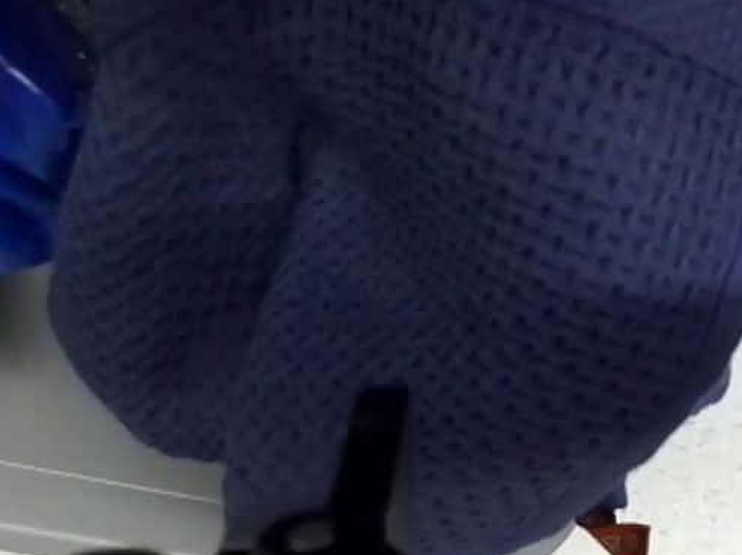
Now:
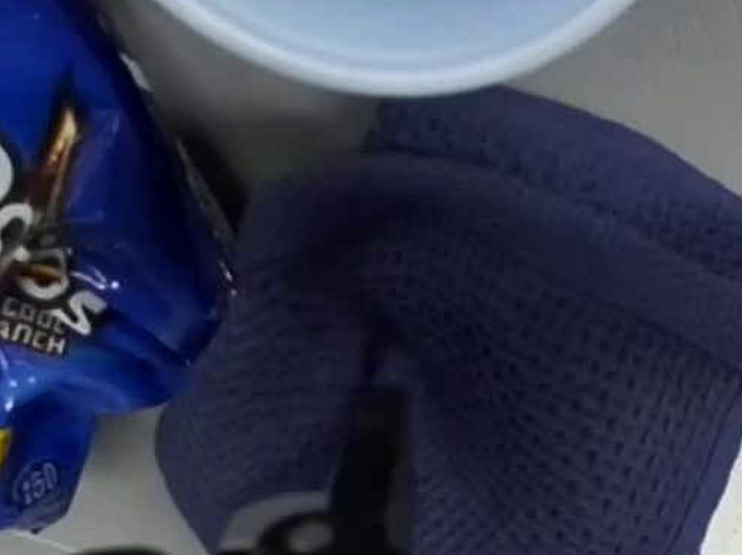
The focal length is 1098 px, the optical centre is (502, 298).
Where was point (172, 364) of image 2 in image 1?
[44, 201]
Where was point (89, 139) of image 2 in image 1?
out of view
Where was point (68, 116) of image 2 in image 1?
out of view
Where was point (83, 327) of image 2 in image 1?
out of view
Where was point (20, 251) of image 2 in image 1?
out of view
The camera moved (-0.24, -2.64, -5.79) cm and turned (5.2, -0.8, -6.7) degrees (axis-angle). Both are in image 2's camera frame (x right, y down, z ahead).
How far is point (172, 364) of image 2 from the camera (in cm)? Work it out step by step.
Same point in image 1: (44, 201)
Lens distortion: small
Corrected for the turn = (44, 201) rotated by (-5.2, 0.8, 6.7) degrees = (73, 250)
Disparity in y = 250 − 364 = -114 px
Pixels from centre = 250 − 298 = -48 px
Depth = (focal length × move down − pixels from centre × move ahead) / disparity = (1098 × (-2.64) − (-48) × (-5.79)) / (-114) = (-2898.72 − 277.92) / (-114) = -3176.64 / (-114) = 27.9 cm
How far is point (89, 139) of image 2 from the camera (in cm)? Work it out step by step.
Same point in image 1: out of view, so can't triangulate
Depth by eye ≈ 24.9 cm
